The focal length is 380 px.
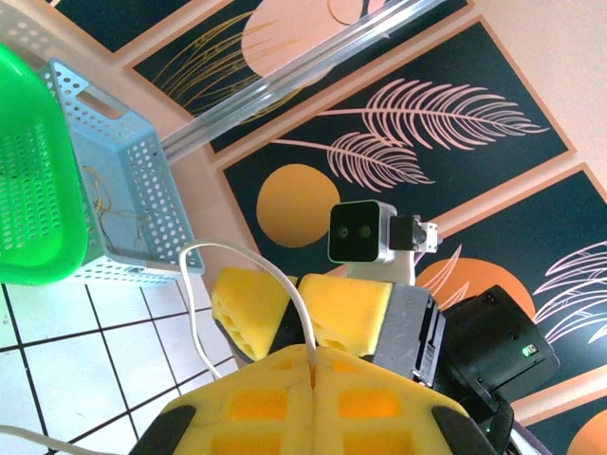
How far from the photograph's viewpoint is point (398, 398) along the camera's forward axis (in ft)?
0.221

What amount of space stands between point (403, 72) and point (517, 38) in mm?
217

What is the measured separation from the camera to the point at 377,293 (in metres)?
0.164

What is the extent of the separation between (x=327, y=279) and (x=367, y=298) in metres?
0.020

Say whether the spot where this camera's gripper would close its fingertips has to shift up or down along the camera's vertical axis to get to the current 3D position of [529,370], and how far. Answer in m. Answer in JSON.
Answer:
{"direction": "down", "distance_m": 0.058}

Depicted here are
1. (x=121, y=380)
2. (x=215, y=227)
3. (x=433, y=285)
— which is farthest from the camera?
(x=215, y=227)

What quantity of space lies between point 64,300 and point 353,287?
38.7cm

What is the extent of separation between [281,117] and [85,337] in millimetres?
578

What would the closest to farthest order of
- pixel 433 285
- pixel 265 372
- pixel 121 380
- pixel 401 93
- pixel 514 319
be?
pixel 265 372
pixel 514 319
pixel 121 380
pixel 433 285
pixel 401 93

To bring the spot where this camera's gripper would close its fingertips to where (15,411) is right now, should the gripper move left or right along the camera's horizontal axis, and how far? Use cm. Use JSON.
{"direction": "left", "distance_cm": 24.7}

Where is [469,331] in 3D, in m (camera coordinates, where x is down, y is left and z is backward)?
(0.069, -0.114, -0.252)

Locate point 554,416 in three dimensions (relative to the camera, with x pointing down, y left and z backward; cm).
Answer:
(32.1, -43.3, -63.6)

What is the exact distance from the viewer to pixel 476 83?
28.46 inches

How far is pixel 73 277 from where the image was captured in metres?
0.420

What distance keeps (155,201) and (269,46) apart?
1.208 ft

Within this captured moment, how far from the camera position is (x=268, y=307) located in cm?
22.2

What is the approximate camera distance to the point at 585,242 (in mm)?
648

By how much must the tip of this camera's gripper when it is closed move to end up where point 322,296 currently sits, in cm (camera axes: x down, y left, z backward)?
(-0.5, -0.8, -7.3)

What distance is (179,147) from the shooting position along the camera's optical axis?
33.15 inches

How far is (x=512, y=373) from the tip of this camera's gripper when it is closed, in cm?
21.0

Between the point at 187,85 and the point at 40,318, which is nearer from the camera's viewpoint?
the point at 40,318

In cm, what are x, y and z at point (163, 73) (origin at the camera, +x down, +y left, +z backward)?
(-27.8, 24.5, -66.2)

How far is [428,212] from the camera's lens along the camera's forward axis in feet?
2.366

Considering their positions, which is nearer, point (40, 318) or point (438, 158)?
point (40, 318)

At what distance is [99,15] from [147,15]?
0.065m

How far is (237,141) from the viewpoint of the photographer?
83.8 centimetres
